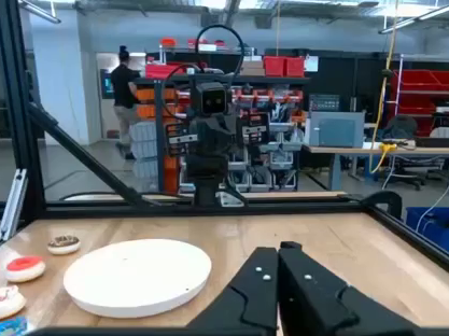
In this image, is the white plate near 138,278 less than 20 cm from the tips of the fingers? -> no
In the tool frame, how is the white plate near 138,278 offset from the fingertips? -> left by 15.4 cm / down by 22.3 cm / forward by 31.5 cm
